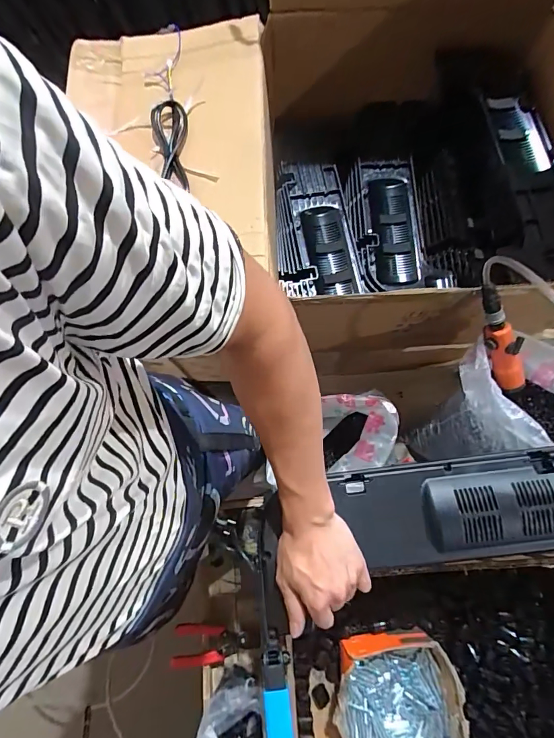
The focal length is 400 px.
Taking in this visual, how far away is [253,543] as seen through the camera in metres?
0.52

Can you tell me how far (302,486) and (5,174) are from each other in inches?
13.87

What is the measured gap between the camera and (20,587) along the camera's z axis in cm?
22.2

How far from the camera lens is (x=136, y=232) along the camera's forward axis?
0.19 metres

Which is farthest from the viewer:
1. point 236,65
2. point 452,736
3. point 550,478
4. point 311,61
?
point 311,61

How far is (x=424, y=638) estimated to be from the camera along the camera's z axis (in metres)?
0.57

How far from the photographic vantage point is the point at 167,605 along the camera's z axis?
0.55m

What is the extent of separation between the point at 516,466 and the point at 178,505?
1.349 ft

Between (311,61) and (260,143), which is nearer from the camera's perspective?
(260,143)

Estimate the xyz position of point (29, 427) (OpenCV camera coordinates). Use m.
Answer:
(-0.111, 0.026, 0.178)

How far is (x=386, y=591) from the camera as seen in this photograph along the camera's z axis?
62.0 centimetres

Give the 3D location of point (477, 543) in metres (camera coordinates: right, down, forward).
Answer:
(0.241, 0.210, 0.476)

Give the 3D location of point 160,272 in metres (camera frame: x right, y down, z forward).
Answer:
(-0.061, -0.051, 0.208)

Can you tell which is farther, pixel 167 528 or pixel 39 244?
pixel 167 528

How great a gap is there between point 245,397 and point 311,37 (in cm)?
88.1

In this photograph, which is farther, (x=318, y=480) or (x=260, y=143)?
(x=260, y=143)

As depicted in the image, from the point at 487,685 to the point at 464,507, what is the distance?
33.1 cm

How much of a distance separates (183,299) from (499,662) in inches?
29.11

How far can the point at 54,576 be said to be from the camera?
9.70 inches

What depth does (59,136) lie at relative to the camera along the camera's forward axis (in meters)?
0.15

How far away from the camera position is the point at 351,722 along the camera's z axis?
1.839 ft

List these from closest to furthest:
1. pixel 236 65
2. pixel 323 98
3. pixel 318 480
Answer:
pixel 318 480 → pixel 236 65 → pixel 323 98

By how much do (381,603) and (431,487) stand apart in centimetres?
25.4
